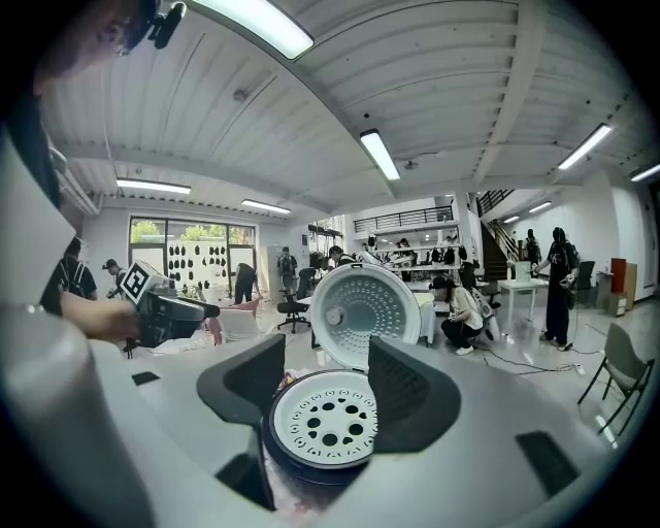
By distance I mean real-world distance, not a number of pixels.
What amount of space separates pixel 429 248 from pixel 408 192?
1452 millimetres

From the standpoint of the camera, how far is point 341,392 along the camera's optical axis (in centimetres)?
29.4

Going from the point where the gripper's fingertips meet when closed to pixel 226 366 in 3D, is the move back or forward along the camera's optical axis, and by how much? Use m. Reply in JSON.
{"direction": "back", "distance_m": 0.059}

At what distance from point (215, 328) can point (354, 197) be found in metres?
3.72

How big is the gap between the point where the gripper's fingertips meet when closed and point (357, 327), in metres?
0.28

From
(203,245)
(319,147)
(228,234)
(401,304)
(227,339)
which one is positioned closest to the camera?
(401,304)

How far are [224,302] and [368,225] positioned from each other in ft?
14.51

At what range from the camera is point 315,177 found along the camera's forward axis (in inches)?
108.90

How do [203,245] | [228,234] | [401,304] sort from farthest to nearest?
1. [228,234]
2. [203,245]
3. [401,304]

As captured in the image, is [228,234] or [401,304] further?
[228,234]

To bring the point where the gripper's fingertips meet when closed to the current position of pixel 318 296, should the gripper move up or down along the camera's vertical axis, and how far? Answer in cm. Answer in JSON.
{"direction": "down", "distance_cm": 4.0}

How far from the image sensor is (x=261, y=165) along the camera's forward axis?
2.20 metres

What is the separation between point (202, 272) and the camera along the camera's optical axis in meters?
3.46

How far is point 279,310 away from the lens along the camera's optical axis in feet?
9.28

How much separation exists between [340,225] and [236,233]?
3.15 metres

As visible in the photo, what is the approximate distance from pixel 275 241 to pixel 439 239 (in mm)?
4400

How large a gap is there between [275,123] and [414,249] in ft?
10.21

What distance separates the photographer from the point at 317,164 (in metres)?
2.33

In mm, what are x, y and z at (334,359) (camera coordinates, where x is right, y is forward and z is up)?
(15, 367, -257)

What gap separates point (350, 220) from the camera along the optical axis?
4.46 metres

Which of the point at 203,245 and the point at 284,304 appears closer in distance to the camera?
the point at 284,304

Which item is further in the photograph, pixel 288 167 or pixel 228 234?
pixel 228 234

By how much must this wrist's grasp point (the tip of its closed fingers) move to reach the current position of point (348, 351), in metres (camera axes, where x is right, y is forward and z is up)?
(0.056, 0.259, -0.179)

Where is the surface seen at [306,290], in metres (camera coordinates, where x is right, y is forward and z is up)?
(-0.432, 2.968, -0.566)

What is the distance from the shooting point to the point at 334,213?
4.22 m

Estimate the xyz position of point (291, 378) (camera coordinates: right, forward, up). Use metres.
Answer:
(-0.117, 0.407, -0.366)

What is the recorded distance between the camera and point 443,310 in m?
2.55
